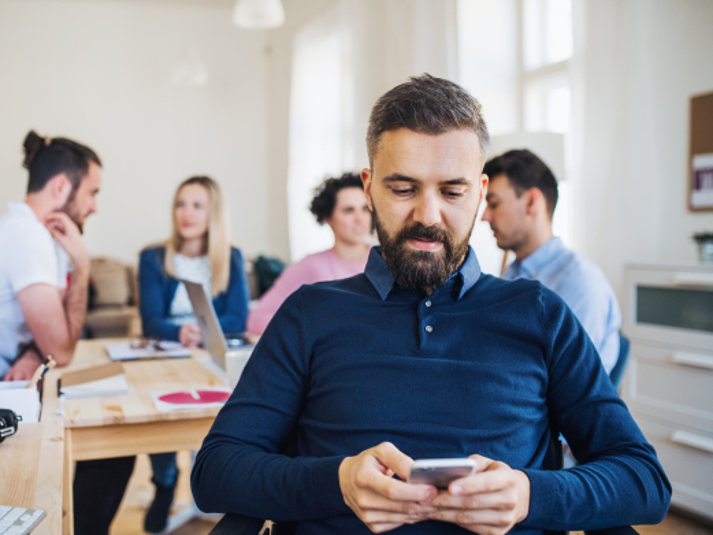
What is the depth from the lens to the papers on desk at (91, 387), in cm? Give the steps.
Opposite edges: (64, 396), (127, 382)
True size parallel to the image plane ≈ 17.8 cm
Size in pixels = sqrt((127 - 64)^2 + (396 - 382)^2) = 65 px
Focal length ≈ 610 px
Depth = focal length * true size / size in pixels = 610 * 17.8 / 65 = 167.0 cm
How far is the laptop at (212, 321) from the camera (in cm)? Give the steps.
Opposite edges: (190, 281), (227, 371)
True size parallel to the image plane ≈ 31.8 cm
Size in pixels = sqrt((227 - 190)^2 + (371 - 281)^2) = 97 px
Depth = focal length * true size / size in pixels = 610 * 31.8 / 97 = 200.0 cm
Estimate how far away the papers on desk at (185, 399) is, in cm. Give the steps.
Opposite edges: (153, 399), (230, 394)
True size parallel to the image plane ≈ 21.1 cm
Size in pixels = sqrt((230 - 153)^2 + (399 - 394)^2) = 77 px
Depth = focal length * true size / size in pixels = 610 * 21.1 / 77 = 167.2 cm
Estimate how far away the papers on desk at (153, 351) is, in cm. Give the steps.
Opposite edges: (107, 352), (188, 348)
True size parallel to the image plane ≈ 31.0 cm
Size in pixels = sqrt((188 - 107)^2 + (352 - 348)^2) = 81 px
Depth = focal length * true size / size in pixels = 610 * 31.0 / 81 = 233.5 cm
